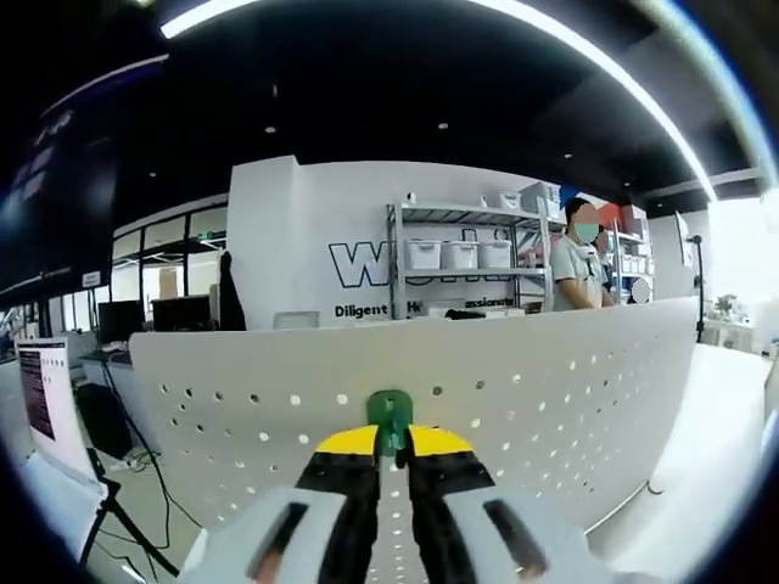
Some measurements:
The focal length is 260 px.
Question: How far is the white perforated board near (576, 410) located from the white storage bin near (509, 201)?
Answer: 268.0cm

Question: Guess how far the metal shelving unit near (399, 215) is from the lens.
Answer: 200.6cm

